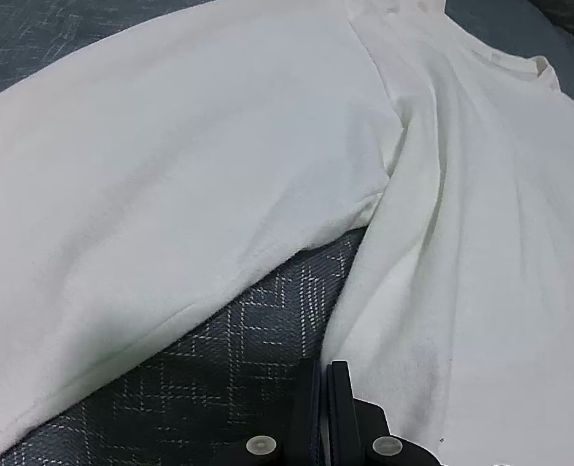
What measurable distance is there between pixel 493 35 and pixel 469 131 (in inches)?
11.28

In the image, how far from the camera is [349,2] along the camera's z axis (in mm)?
248

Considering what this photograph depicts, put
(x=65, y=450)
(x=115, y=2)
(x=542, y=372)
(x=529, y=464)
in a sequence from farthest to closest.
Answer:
(x=115, y=2), (x=542, y=372), (x=529, y=464), (x=65, y=450)

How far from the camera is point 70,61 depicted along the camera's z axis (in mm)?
139

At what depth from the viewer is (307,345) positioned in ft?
0.440

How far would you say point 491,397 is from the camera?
13.3cm

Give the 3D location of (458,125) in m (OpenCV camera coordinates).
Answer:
(0.099, -0.065, 0.201)

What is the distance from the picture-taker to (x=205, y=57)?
0.557 feet

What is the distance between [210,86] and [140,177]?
0.193 feet

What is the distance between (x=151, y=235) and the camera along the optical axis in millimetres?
123

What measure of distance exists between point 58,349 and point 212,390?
0.175ft

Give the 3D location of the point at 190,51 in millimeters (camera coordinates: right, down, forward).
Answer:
(-49, -90, 168)

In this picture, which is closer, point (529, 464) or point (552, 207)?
point (529, 464)

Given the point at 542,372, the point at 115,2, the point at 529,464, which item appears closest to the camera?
the point at 529,464

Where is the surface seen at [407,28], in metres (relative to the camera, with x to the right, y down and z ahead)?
(0.092, -0.167, 0.261)

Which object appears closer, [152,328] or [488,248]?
[152,328]

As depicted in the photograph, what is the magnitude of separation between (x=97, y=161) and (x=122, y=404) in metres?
0.085

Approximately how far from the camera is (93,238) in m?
0.116

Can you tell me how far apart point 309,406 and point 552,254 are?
7.16 inches

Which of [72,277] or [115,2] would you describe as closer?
[72,277]

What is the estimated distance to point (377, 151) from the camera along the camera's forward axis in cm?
17.2

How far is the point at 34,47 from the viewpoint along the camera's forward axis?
0.155 m

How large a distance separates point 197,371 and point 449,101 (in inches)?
8.07
